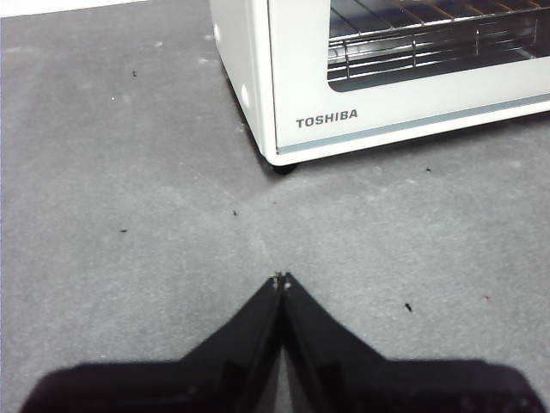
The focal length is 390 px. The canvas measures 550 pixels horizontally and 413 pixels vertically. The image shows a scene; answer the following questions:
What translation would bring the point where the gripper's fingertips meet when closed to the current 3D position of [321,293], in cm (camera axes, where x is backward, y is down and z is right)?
(-9.0, 1.8, 2.1)

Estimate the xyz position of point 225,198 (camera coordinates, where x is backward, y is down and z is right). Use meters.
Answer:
(-0.272, -0.006, -0.039)

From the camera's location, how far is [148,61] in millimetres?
444

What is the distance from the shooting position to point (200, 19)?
540mm

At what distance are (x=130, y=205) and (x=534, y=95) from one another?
0.969 ft

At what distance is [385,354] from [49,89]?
1.333ft

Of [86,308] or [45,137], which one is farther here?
[45,137]

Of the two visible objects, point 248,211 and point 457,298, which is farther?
point 248,211

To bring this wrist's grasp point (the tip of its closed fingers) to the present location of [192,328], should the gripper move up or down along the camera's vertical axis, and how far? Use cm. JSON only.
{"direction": "down", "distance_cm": 3.3}

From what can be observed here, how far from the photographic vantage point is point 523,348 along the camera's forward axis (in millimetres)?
186

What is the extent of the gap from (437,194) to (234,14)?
0.582 ft

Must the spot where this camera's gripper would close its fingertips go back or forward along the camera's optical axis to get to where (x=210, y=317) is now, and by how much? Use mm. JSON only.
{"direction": "forward", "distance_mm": 83}

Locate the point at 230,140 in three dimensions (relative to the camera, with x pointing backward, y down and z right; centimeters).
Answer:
(-32.4, -5.5, -4.2)

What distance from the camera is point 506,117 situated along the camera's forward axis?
28.4cm

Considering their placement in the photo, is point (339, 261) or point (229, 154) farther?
point (229, 154)

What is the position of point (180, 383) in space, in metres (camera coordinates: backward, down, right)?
(-0.053, 0.024, -0.014)

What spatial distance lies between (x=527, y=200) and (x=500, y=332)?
0.358 ft

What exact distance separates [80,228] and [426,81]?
241mm

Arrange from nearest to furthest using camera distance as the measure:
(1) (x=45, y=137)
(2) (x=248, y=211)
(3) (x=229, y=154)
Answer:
(2) (x=248, y=211)
(3) (x=229, y=154)
(1) (x=45, y=137)

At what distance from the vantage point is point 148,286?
22.1cm

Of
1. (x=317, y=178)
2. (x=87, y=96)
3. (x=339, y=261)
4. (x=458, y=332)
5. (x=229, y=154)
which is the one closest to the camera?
(x=458, y=332)

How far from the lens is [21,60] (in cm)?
46.0

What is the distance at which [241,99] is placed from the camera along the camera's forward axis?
0.952 ft

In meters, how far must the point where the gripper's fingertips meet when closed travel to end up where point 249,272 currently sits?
0.104

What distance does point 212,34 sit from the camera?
497 millimetres

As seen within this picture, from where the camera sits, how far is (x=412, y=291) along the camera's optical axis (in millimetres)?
212

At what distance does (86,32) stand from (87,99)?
195 mm
